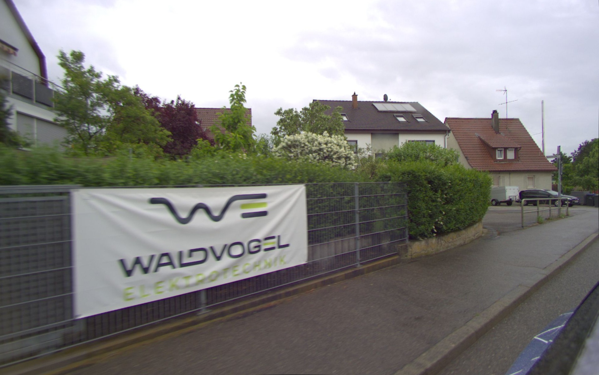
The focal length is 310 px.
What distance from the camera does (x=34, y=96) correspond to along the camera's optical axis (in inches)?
461

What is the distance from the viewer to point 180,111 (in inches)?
591

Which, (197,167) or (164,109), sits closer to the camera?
(197,167)

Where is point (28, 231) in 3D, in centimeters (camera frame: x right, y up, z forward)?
(-207, -36, 240)

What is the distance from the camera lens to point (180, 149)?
13721 millimetres

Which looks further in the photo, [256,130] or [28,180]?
[256,130]

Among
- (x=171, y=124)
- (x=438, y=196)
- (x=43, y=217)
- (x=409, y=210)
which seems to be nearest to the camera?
(x=43, y=217)

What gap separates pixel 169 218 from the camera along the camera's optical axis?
292 centimetres

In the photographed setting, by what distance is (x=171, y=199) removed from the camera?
2.95m

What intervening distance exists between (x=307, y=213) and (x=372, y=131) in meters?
26.8

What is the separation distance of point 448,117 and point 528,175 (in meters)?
9.89

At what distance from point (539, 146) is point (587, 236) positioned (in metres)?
32.4

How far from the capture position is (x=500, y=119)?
116 ft

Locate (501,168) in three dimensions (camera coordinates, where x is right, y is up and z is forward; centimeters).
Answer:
(2077, 145, 3126)

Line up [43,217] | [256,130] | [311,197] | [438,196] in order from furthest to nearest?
[256,130] > [438,196] > [311,197] > [43,217]

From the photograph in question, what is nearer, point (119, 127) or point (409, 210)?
point (409, 210)

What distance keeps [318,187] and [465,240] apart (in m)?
4.64

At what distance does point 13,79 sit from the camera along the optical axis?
16.4 feet

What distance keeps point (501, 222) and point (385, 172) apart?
10.1 m

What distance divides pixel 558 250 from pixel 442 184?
3.18 meters

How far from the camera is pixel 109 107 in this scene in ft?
31.4

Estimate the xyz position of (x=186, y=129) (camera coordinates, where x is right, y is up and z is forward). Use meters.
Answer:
(-5.31, 2.54, 15.11)

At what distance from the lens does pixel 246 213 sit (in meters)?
3.46
